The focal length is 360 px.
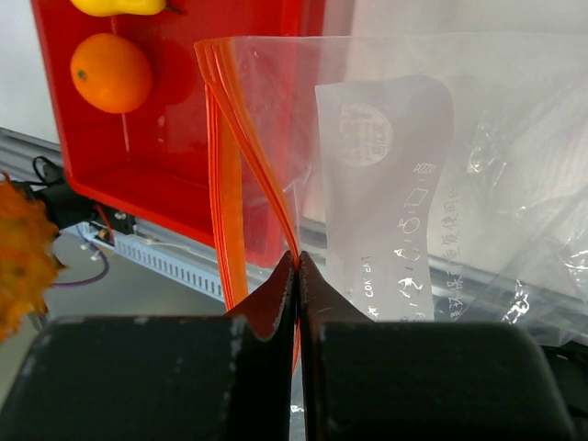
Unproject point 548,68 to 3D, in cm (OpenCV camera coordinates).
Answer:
(18.0, -9.5, 23.6)

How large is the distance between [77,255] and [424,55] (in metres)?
0.625

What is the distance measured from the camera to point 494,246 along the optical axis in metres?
0.288

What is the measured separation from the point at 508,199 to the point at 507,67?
98mm

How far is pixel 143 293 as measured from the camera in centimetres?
56.8

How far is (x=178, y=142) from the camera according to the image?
0.408 meters

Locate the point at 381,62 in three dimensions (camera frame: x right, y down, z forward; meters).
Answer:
(0.075, -0.117, 0.280)

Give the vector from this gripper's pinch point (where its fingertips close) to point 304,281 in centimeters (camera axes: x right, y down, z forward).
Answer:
(0.7, 0.6, -3.9)

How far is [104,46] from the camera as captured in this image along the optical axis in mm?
352

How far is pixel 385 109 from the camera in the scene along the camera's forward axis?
0.284 m

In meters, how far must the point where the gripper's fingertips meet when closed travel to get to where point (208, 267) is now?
0.336

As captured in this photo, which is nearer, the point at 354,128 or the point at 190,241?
the point at 354,128

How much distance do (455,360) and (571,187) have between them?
0.297 metres

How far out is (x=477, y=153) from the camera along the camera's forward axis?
0.273 m

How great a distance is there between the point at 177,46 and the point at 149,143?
0.399 ft

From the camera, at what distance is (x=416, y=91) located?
274mm

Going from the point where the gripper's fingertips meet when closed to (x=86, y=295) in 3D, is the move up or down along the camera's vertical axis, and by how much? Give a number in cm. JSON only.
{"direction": "down", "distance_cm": 14.5}

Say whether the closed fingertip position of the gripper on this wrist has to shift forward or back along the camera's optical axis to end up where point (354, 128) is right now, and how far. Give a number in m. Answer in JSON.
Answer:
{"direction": "forward", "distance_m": 0.140}

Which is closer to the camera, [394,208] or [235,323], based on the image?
[235,323]

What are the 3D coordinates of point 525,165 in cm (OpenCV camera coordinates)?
(18.0, -3.2, 26.0)

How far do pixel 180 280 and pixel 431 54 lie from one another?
0.416 meters

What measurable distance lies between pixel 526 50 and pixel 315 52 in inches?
5.94

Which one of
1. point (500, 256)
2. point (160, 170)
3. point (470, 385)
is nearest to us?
point (470, 385)

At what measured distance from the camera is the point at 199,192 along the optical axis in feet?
1.335

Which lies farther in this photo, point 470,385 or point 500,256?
point 500,256

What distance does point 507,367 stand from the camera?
0.093 ft

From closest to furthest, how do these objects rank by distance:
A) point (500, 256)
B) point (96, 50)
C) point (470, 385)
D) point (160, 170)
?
point (470, 385) → point (500, 256) → point (96, 50) → point (160, 170)
